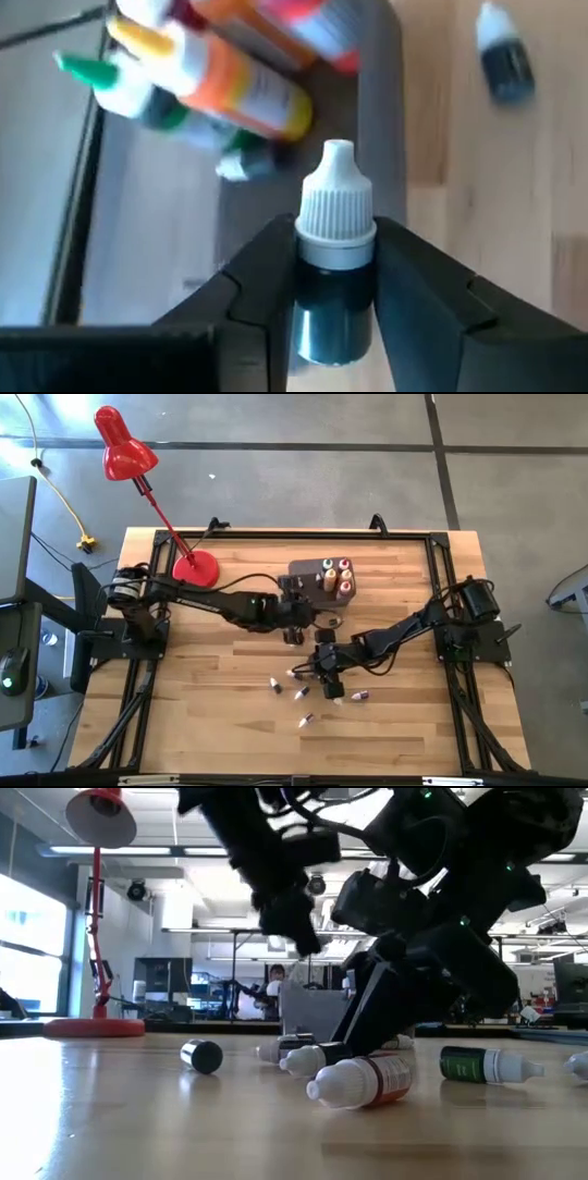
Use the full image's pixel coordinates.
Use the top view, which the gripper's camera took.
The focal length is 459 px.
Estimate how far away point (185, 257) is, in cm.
29.4
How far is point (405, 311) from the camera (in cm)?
8.0
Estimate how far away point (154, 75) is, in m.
0.192
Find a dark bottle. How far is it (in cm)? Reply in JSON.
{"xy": [337, 208], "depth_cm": 9.0}
